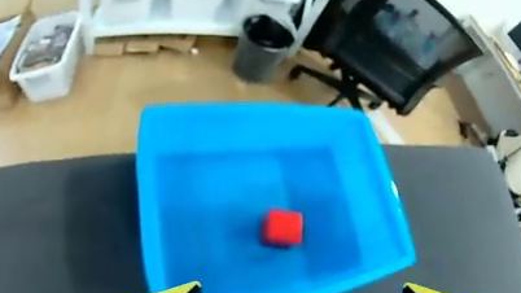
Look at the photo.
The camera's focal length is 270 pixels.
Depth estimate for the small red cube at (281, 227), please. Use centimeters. 24.0 centimeters
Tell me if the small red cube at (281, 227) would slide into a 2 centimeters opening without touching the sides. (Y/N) N
